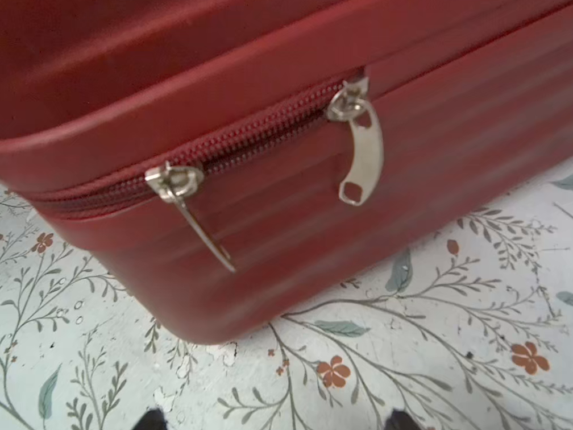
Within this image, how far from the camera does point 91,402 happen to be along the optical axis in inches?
8.19

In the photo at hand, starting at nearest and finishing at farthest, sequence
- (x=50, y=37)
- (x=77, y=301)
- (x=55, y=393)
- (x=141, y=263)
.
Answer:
(x=50, y=37), (x=141, y=263), (x=55, y=393), (x=77, y=301)

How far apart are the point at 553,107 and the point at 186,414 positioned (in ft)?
0.72

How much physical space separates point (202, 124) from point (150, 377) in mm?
161

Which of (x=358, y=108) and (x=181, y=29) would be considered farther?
(x=358, y=108)

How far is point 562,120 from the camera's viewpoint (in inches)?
7.26

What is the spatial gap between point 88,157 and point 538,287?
20.7 centimetres

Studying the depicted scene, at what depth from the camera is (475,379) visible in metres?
0.17

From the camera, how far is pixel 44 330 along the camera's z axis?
248 mm

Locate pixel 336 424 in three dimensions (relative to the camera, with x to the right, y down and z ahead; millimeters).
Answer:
(23, 90, 176)

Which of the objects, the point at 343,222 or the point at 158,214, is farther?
the point at 343,222

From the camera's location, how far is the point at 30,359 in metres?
0.23

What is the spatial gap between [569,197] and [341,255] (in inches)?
5.67

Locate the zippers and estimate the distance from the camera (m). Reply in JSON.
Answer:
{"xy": [253, 135], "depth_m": 0.107}

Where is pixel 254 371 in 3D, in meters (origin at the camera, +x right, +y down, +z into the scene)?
(-0.017, 0.076, 0.199)

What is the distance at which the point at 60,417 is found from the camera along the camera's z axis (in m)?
0.21

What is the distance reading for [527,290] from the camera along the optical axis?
194 millimetres

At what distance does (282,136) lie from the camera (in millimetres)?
111
